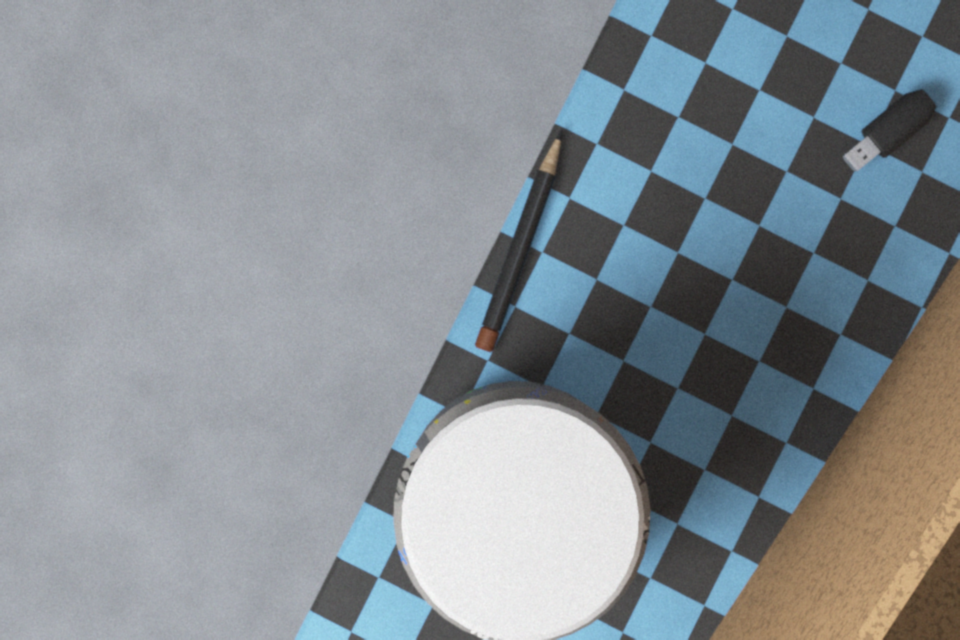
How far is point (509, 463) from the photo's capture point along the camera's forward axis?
0.742 meters

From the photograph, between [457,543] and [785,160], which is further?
[785,160]

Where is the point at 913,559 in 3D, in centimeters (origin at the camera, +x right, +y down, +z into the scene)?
(12.9, 7.1, 65.5)

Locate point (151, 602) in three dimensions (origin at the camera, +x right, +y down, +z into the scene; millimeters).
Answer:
(-237, 204, 1593)

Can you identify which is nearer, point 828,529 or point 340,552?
point 828,529

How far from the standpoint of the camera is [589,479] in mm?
742

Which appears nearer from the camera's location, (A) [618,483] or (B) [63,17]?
(A) [618,483]

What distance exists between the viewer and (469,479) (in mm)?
742

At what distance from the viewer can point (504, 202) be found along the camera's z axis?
1595mm

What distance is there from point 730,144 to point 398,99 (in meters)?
0.742

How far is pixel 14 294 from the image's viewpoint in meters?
1.595

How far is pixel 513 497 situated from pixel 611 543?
0.036m

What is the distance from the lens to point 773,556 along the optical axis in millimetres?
856

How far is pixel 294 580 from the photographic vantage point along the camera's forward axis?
5.227 ft

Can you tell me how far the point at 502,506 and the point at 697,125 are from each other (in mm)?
209

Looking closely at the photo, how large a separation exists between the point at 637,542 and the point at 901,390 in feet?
0.455

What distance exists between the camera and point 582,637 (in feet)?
2.870
